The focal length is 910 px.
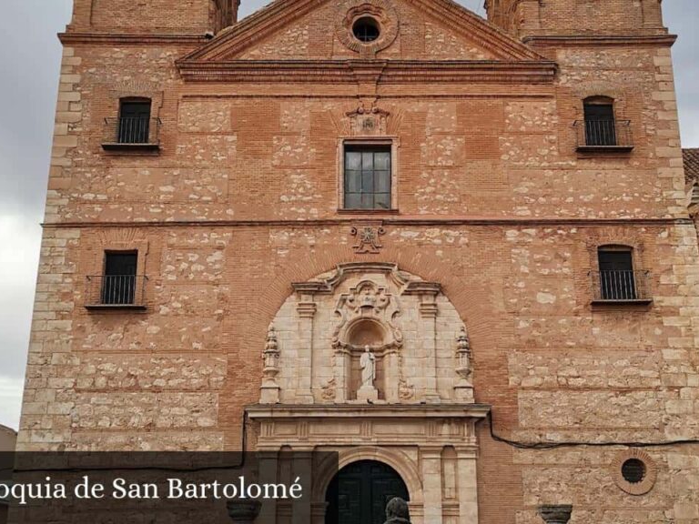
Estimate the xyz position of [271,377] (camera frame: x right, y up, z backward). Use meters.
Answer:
(-1.27, -1.89, -14.83)

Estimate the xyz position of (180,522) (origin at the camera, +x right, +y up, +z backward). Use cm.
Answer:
(-265, -409, -1433)

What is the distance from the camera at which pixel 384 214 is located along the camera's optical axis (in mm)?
15921

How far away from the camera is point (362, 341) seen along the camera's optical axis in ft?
50.5

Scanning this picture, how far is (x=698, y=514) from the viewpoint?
46.6ft

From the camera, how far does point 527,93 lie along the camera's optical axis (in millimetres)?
16719

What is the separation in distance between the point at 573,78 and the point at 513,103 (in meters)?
1.28

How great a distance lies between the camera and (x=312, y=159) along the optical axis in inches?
642

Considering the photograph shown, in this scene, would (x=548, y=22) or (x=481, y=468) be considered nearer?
(x=481, y=468)

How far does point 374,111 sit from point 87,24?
5.69 metres

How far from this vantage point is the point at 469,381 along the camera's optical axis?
14854mm

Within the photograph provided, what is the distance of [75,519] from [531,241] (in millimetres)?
8790

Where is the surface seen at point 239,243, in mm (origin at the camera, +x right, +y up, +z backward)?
(-1897, 323, -15776)

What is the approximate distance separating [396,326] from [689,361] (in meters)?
4.92

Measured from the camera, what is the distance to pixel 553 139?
16.4 metres

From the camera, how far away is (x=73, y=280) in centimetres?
1561

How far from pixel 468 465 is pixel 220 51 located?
869cm

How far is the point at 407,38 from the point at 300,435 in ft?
25.3

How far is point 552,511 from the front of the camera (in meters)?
12.9

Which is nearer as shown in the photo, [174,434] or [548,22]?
[174,434]

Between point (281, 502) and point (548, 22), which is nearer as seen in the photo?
point (281, 502)
